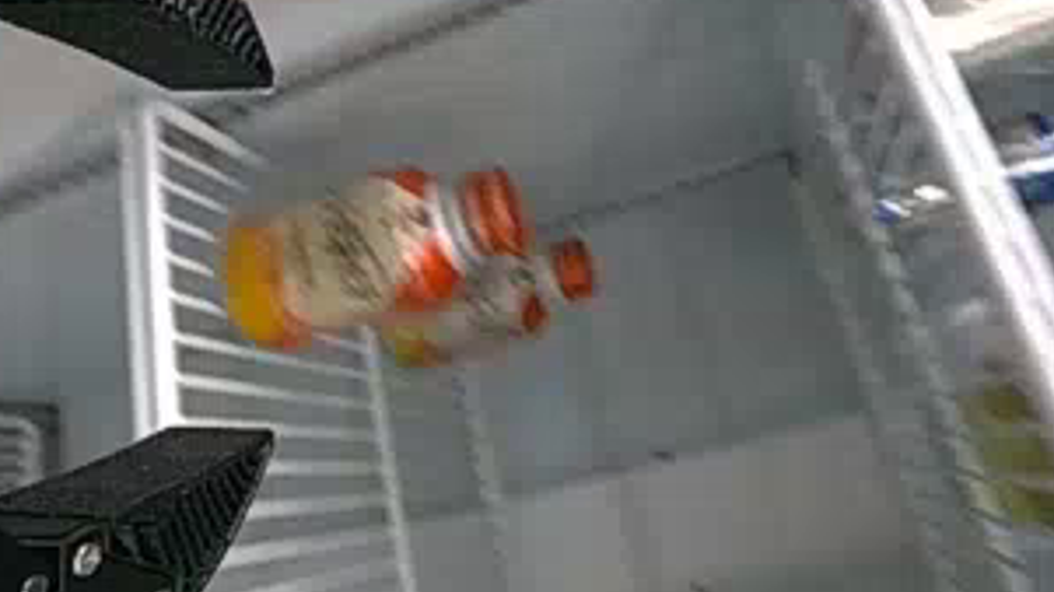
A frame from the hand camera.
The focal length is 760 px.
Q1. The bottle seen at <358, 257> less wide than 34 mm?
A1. No.

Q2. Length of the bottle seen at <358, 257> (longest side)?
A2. 127 mm.

